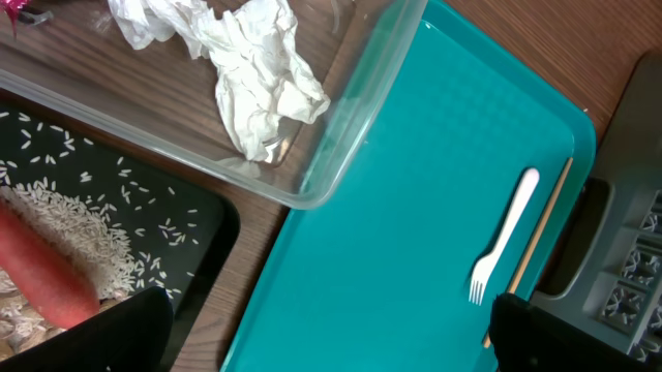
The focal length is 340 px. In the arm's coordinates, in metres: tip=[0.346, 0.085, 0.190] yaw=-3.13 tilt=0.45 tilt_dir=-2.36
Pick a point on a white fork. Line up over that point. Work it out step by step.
White fork: pixel (483, 269)
Spot straight below the gripper: (253, 192)
Gap right in the picture ~ 0.241 m
Gap up in the picture ~ -0.093 m
Picture right, in the arm's axes = (cos(yaw), sin(yaw)) = (cos(-3.13), sin(-3.13)) = (-1.000, -0.012)
Picture up, in the arm's axes = (-sin(yaw), cos(yaw)) = (0.012, -1.000)
Move = gap right * picture right + gap up * picture up = 0.241 * (-1.000, -0.012) + (-0.093) * (0.012, -1.000) = (-0.242, 0.090) m
Goal = tip + move = (0.346, 0.085) + (-0.242, 0.090) = (0.104, 0.175) m
Distance to move = sqrt((-0.242)**2 + 0.090**2) = 0.258 m
Lined up already (within 0.02 m)? 0.258 >= 0.02, so no
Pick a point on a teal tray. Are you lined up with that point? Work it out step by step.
Teal tray: pixel (359, 306)
Spot straight below the gripper: (253, 192)
Gap right in the picture ~ 0.100 m
Gap up in the picture ~ -0.118 m
Picture right, in the arm's axes = (cos(yaw), sin(yaw)) = (cos(-3.13), sin(-3.13)) = (-1.000, -0.012)
Picture up, in the arm's axes = (-sin(yaw), cos(yaw)) = (0.012, -1.000)
Move = gap right * picture right + gap up * picture up = 0.100 * (-1.000, -0.012) + (-0.118) * (0.012, -1.000) = (-0.101, 0.117) m
Goal = tip + move = (0.346, 0.085) + (-0.101, 0.117) = (0.245, 0.202) m
Distance to move = sqrt((-0.101)**2 + 0.117**2) = 0.155 m
Lined up (within 0.02 m)? 0.155 >= 0.02, so no
